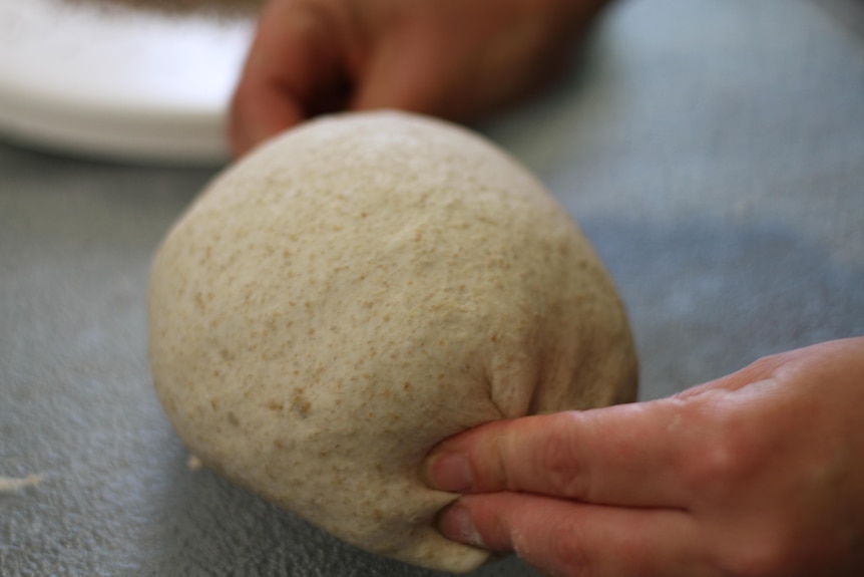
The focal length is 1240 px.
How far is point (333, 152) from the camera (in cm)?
44.4
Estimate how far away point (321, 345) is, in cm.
39.1
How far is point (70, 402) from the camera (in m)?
0.496
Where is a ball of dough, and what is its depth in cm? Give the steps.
Position in the image: (374, 321)
Edges: (153, 369), (602, 273)
Apparent size = sqrt((602 - 153)^2 + (369 - 273)^2) = 459 px
Actual size ≈ 15.0 cm
Depth = focal length * actual size / apparent size = 1240 * 15.0 / 459 = 40.5 cm
